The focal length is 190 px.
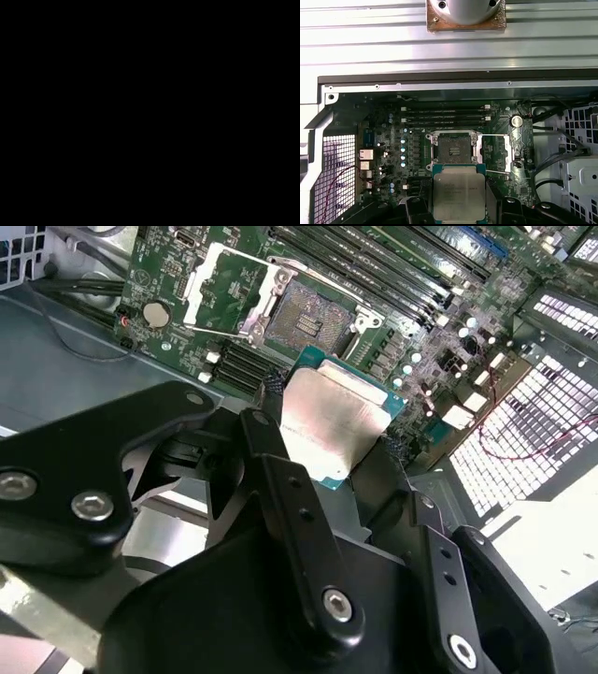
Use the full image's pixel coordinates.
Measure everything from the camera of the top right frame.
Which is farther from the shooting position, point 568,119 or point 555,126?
point 555,126

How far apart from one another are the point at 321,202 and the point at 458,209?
0.179m

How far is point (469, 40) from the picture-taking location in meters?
0.366

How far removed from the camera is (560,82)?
0.188m

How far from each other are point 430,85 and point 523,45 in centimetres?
26.3

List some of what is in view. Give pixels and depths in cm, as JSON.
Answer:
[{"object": "cpu", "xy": [456, 193], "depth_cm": 15.3}]

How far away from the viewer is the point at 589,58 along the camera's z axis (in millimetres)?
354

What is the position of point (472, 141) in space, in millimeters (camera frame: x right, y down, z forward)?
(44, 48, 330)

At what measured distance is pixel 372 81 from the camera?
0.192 meters

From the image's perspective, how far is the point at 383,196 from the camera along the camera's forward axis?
330 millimetres

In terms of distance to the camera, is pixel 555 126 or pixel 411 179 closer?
pixel 411 179

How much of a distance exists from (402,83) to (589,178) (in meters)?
0.271

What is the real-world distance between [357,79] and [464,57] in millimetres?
226

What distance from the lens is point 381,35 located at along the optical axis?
0.370m

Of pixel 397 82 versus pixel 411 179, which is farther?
pixel 411 179

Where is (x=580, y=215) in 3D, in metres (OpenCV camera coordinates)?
(0.219, 0.168, 0.303)

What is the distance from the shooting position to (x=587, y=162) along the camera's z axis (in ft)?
0.814

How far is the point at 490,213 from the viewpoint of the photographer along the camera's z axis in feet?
0.419
